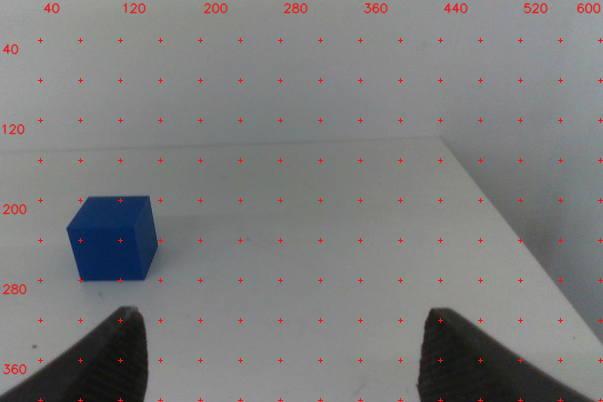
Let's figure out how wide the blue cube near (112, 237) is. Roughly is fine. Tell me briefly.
The blue cube near (112, 237): about 3 inches.
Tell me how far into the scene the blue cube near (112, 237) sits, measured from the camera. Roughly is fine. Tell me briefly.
15 inches or so.
